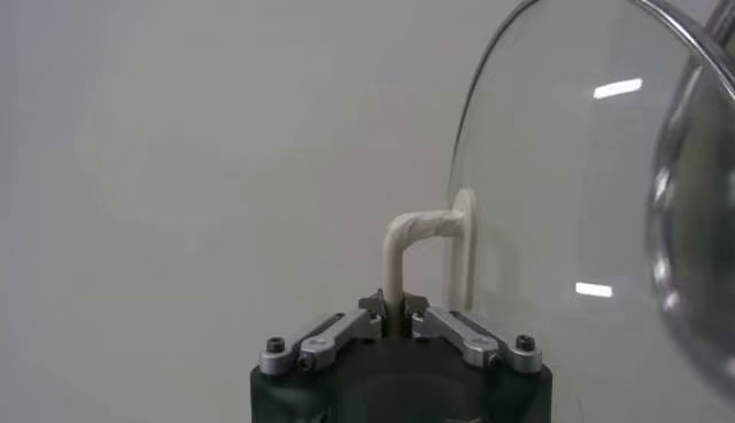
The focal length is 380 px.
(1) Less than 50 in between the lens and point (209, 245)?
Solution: yes
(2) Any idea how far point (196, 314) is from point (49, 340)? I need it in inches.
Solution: approx 8.5 in
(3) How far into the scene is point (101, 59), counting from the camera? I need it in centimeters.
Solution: Approximately 52.5 cm.
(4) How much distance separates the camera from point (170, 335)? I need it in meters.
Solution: It's 0.510 m away.
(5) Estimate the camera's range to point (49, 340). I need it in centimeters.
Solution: About 52.1 cm.
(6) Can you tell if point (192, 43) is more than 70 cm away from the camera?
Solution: no
